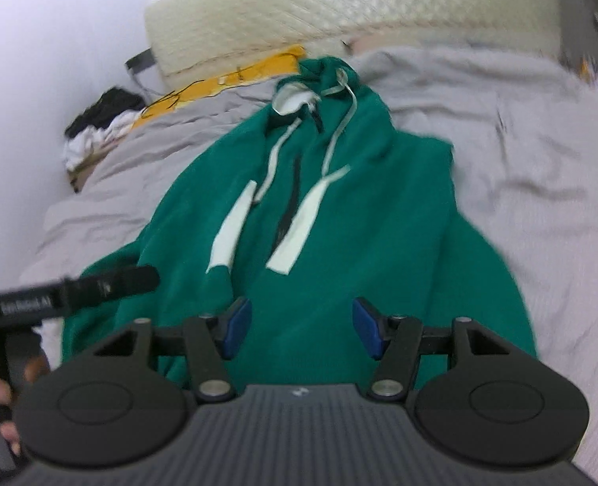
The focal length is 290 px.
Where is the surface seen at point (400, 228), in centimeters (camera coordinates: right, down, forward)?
(9.9, -1.3, 27.2)

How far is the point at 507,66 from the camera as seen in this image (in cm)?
53.5

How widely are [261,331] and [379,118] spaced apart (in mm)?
367

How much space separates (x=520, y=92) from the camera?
0.52 m

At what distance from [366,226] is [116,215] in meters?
0.49

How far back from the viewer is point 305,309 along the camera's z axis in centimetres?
25.7

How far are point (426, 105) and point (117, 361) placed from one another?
2.032 ft

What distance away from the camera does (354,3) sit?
765mm

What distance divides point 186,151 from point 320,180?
0.41 meters

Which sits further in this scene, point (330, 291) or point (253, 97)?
point (253, 97)

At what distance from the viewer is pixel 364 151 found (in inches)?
14.80

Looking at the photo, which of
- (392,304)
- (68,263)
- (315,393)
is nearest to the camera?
(315,393)

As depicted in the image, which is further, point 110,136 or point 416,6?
point 110,136

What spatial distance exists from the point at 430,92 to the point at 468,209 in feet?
1.41

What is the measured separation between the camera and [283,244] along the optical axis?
0.32m

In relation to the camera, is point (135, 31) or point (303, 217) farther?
point (135, 31)

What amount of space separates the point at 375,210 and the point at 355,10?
939mm

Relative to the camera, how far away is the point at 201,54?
91.8 centimetres

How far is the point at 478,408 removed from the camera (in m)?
0.04

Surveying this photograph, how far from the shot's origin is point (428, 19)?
29.51 inches

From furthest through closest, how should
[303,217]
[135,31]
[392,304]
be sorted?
[135,31] → [303,217] → [392,304]

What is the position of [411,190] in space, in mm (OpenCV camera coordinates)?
(120, -56, 289)

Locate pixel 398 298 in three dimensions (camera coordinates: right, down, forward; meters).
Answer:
(0.084, 0.047, 0.234)
